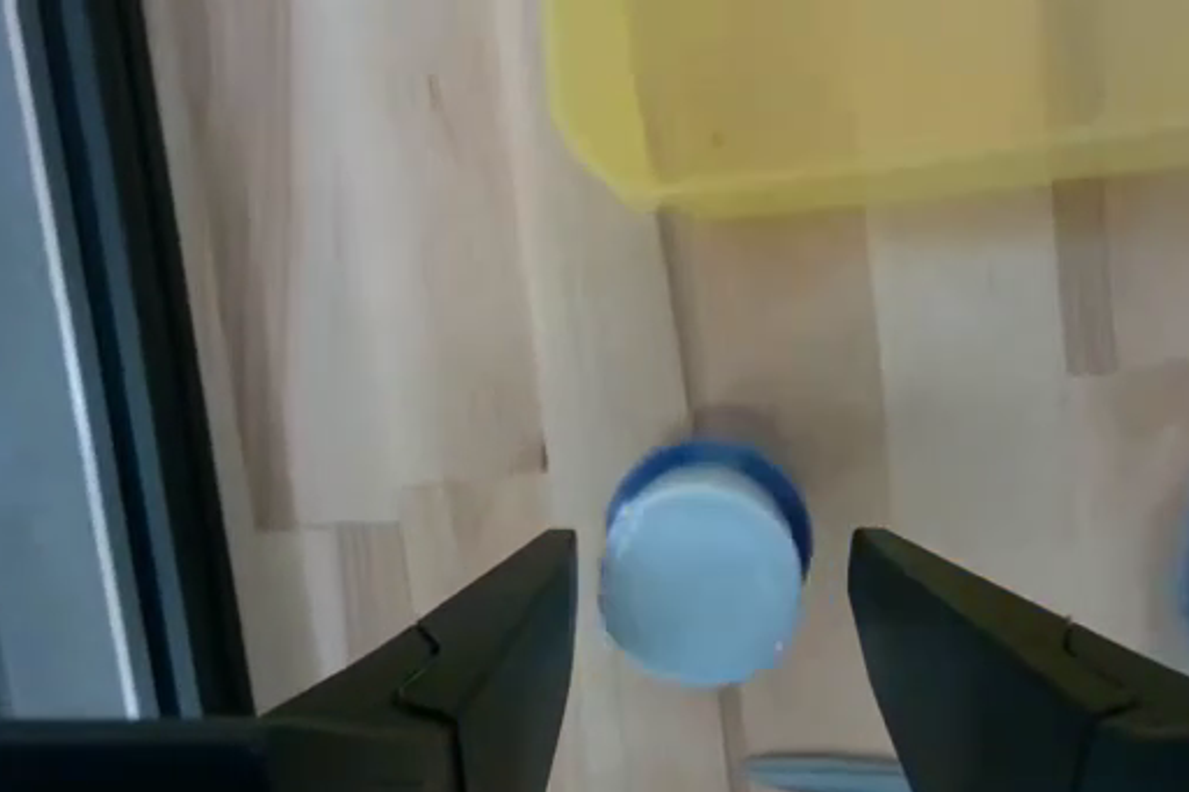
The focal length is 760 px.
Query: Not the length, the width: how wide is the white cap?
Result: 25 millimeters.
